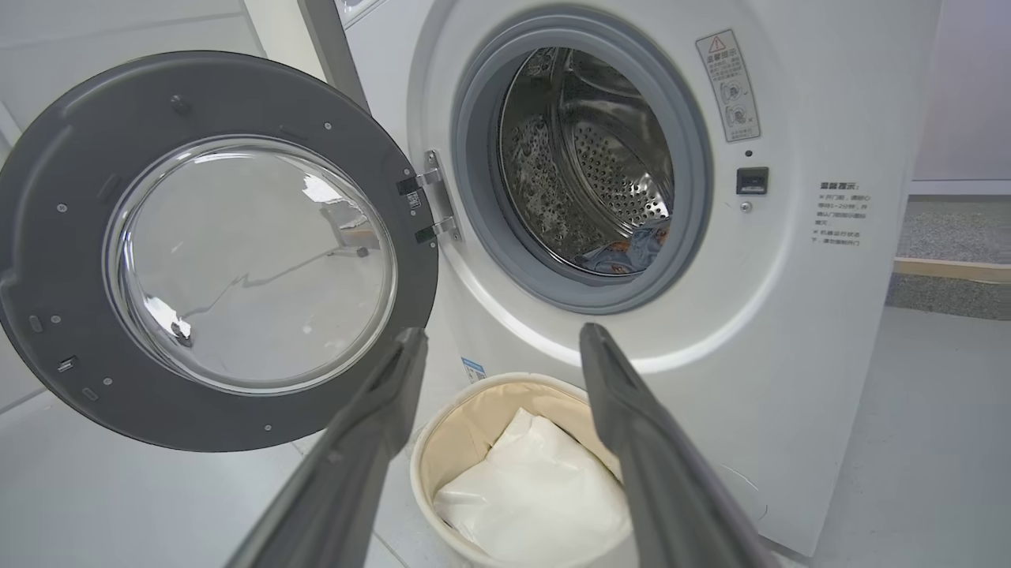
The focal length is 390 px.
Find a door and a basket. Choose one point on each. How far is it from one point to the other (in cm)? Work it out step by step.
Door: pixel (72, 173), depth ~ 33.5 cm
Basket: pixel (442, 450), depth ~ 56.4 cm
Gap across the image ~ 45.9 cm
Depth gap = 56.4 - 33.5 = 22.9 cm
Total distance = sqrt(gap across the image**2 + depth gap**2) = sqrt(45.9**2 + 22.9**2) = 51.3 cm
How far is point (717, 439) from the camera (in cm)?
45.5
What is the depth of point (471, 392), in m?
0.60
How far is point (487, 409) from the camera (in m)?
0.62
